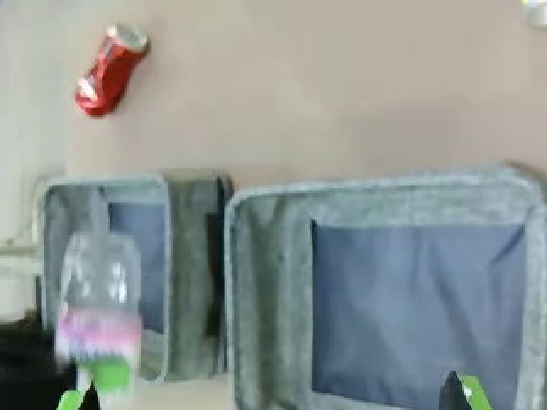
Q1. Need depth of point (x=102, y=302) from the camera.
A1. It's roughly 412 mm from the lens.

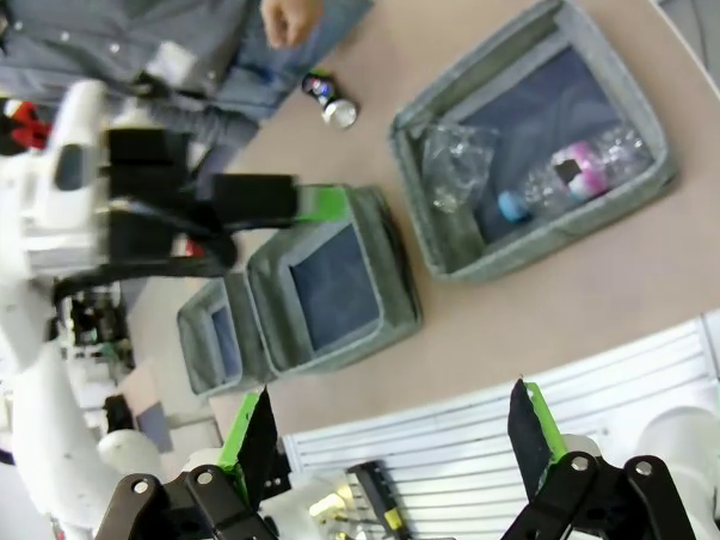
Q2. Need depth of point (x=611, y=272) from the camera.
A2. It's roughly 407 mm from the lens.

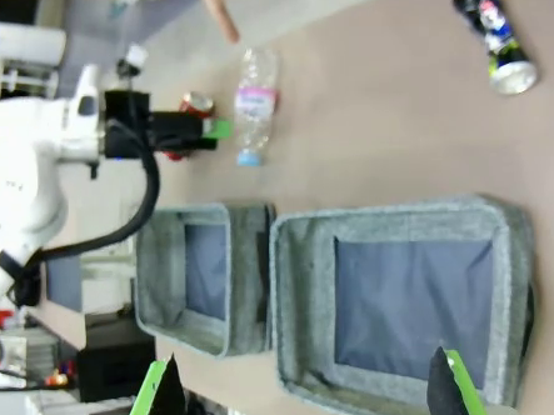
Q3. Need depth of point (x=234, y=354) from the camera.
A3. It's roughly 606 mm from the lens.

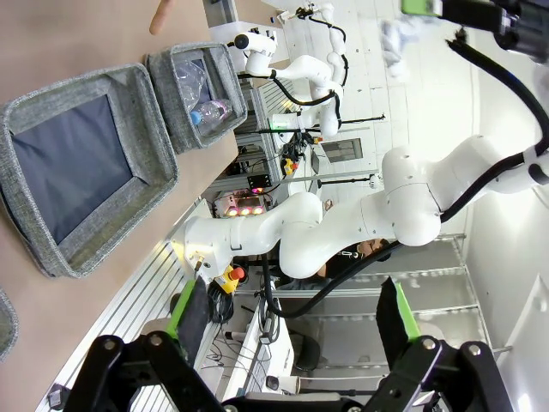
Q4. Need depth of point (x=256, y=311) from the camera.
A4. It's roughly 1131 mm from the lens.

